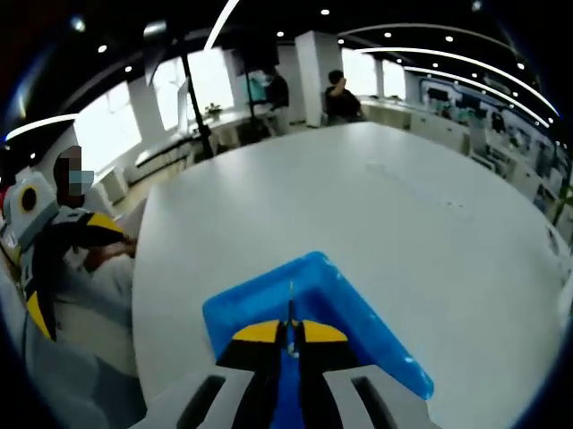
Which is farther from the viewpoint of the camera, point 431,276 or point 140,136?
point 140,136

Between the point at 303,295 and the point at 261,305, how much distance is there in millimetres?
45

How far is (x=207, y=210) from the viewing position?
1.184 feet

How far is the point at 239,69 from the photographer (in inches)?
50.29

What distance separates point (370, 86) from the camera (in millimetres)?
3644

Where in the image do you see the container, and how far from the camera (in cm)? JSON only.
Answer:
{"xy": [340, 286], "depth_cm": 15.1}

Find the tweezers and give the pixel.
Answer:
(290, 305)

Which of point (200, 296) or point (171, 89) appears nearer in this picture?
point (200, 296)

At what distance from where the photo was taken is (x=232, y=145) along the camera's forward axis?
8.205ft

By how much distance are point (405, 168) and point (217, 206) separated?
470 mm

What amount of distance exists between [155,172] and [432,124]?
16.362 feet

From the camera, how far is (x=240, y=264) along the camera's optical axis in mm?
244

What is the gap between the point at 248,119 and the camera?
1.71 metres

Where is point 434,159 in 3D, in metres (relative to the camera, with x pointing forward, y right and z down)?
(0.465, 0.487, -0.233)

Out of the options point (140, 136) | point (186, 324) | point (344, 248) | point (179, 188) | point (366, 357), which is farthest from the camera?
point (140, 136)

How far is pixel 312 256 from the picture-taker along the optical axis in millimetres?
174

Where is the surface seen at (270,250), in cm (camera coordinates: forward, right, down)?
(25.8, -2.5, 3.0)

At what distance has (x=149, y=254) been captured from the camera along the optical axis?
280mm

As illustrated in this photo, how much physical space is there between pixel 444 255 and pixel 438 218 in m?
0.09
